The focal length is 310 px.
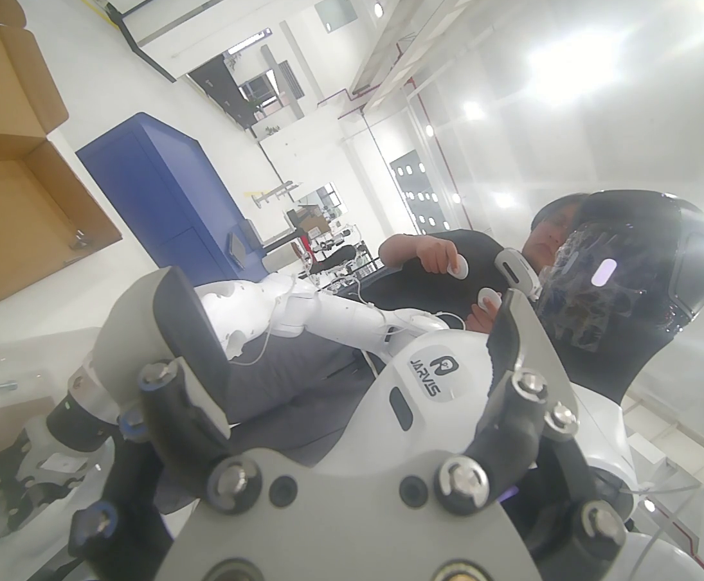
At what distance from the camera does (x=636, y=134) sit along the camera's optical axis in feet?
10.680

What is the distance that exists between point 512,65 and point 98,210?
213.28 inches

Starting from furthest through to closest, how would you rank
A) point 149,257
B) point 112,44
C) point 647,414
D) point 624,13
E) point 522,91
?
1. point 647,414
2. point 522,91
3. point 112,44
4. point 624,13
5. point 149,257

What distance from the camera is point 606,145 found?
3.604 m

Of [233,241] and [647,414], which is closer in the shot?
[233,241]

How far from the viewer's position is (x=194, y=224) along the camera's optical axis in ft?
2.669

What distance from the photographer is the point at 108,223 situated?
0.580 meters

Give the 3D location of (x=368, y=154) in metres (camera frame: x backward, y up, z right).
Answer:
(-6.532, 2.940, 0.362)

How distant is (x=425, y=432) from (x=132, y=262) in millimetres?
729

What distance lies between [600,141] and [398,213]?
3.843 metres

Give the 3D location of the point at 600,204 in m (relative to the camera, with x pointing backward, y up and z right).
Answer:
(-0.387, 0.112, 0.327)

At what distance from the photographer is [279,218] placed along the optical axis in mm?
6001

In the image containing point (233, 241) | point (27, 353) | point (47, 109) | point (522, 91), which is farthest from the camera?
point (522, 91)

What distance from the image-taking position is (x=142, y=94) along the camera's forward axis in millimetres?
3192

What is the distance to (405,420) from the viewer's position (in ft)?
1.190

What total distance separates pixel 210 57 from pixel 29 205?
484.4 centimetres

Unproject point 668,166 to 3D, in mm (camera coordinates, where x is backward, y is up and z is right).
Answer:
(-3137, 1385, 3548)

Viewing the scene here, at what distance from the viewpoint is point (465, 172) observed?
5.937 meters

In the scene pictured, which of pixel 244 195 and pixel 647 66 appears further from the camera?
pixel 244 195

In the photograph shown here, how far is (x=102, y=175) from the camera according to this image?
77.2 cm

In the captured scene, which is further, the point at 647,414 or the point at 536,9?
the point at 647,414

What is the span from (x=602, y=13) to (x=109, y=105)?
4975 millimetres

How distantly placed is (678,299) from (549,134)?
5060mm
